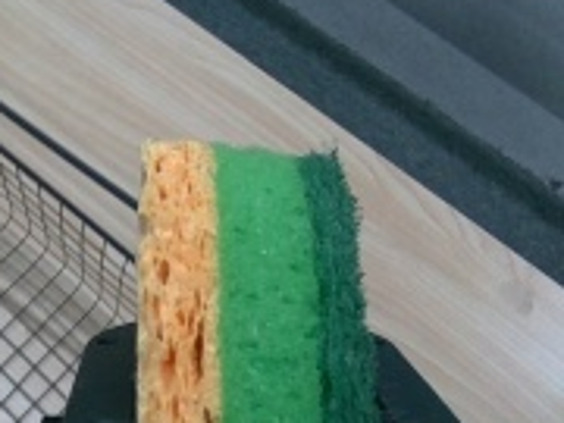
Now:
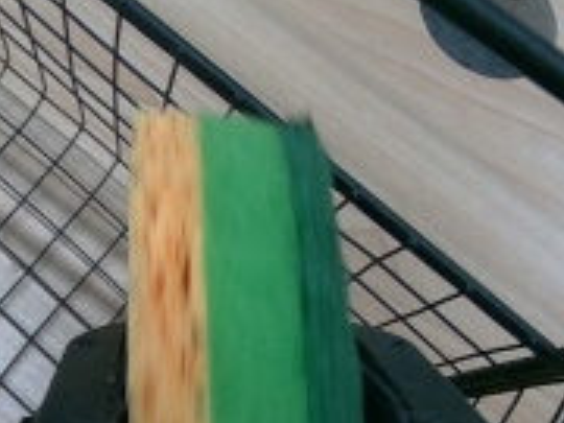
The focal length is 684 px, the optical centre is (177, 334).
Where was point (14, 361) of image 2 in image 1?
[25, 379]
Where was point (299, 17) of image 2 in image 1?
hidden
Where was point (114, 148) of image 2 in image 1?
[82, 276]
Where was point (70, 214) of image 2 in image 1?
[57, 308]
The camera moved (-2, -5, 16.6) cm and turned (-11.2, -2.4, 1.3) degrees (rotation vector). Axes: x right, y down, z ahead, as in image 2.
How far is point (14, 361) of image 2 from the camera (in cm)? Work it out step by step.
Same point in image 1: (25, 379)
Lens distortion: small
Corrected for the turn = (25, 379) rotated by (11.2, 2.4, -1.3) degrees = (54, 248)
Disparity in y = 248 - 361 = -113 px
Pixels from centre = 248 - 334 = -86 px
Depth = (focal length * move down - pixels from centre * move ahead) / disparity = (684 * (-5) - (-86) * 16.6) / (-113) = (-3420 - (-1427.6)) / (-113) = -1992.4 / (-113) = 17.6 cm
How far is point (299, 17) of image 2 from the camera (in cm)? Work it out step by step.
Same point in image 1: hidden, so can't triangulate
Depth by eye: about 21.1 cm
